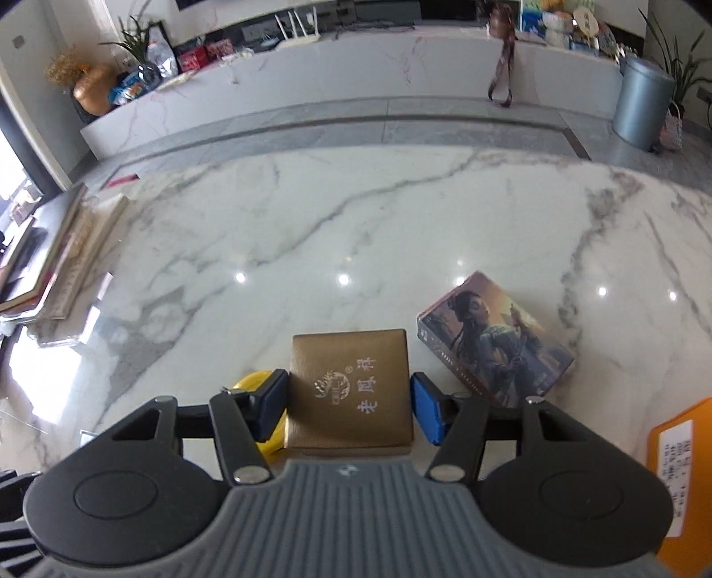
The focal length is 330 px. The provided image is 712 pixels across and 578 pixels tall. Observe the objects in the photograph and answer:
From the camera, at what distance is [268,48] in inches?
47.44

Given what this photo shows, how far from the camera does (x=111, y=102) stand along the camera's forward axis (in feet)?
4.592

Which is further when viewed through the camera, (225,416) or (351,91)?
(351,91)

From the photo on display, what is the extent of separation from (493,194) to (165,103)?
1868mm

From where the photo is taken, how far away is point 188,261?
0.298 metres

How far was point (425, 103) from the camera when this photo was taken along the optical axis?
1.231 m

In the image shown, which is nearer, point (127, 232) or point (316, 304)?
point (316, 304)

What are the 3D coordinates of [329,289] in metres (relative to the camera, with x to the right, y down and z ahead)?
(-0.016, -0.007, 0.250)

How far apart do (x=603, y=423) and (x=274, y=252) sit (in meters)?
0.287

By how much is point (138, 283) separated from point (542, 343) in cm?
35.8

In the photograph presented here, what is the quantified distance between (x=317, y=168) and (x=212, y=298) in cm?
18.1

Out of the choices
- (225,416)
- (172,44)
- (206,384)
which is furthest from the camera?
(172,44)

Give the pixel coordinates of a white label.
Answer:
(681, 480)

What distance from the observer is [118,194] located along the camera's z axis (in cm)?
42.4

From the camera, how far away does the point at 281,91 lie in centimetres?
133.6

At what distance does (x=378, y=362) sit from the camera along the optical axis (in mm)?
164

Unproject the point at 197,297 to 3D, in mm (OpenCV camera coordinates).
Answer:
(-132, -2, 269)

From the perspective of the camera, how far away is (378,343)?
0.170 m
